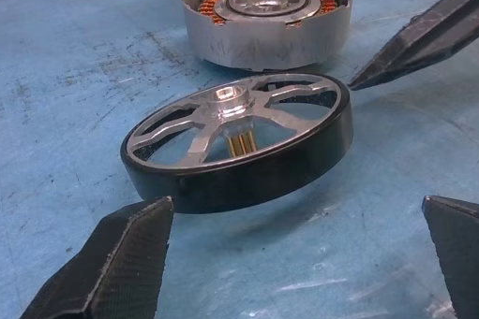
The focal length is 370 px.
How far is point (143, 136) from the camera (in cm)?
13.7
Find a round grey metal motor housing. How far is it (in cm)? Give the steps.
Location: (252, 40)
Endpoints: (185, 22), (349, 17)
Size in the image = √((349 − 185)² + (22 − 17)²) = 164 px
Real size ≈ 8.6 cm
Depth = focal length × real size / size in the image = 370 × 8.6 / 164 = 19.4 cm
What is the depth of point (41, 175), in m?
0.155
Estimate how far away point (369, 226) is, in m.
0.127
